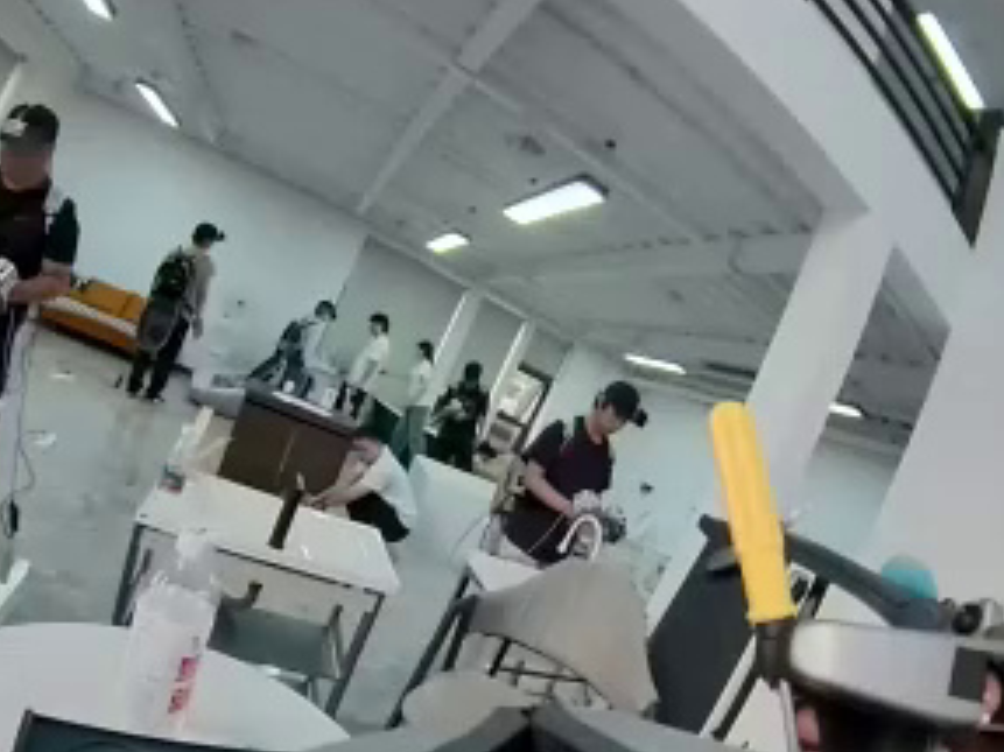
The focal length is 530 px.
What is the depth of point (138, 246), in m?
4.181
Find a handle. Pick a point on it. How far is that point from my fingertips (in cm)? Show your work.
Where the fingertips would meet: pixel (571, 691), depth ≈ 11.0 cm
Handle: pixel (760, 543), depth ≈ 19.6 cm
Ahead = object depth - fingertip depth = 19.6 - 11.0 = 8.6 cm
Right of the fingertips ≈ 8.1 cm
Down from the fingertips ≈ -1.6 cm
Total distance = sqrt(ahead^2 + right^2 + down^2) = sqrt(8.6^2 + 8.1^2 + (-1.6)^2) = 11.9 cm
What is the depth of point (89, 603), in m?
1.691
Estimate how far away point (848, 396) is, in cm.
420.0
